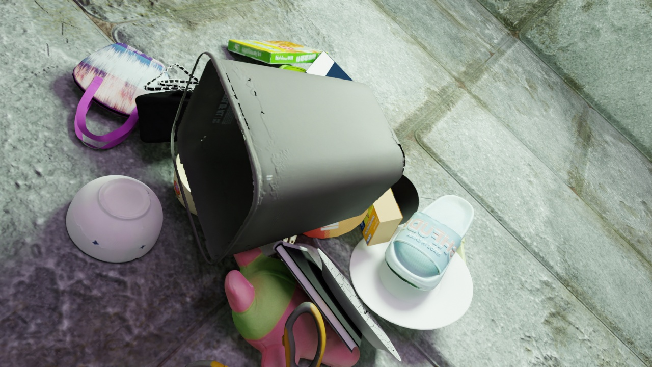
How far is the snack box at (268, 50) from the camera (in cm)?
98.2
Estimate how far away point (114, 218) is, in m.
0.553
